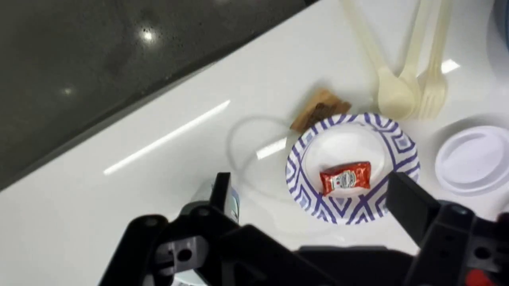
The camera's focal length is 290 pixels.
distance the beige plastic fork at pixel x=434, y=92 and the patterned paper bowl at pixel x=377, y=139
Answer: approximately 7.7 centimetres
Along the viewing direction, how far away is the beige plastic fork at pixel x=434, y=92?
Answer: approximately 31.3 centimetres
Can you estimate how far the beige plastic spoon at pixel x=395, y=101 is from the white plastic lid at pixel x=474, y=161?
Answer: approximately 12.4 centimetres
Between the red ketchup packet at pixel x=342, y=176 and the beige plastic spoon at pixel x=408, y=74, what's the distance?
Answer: approximately 13.8 centimetres
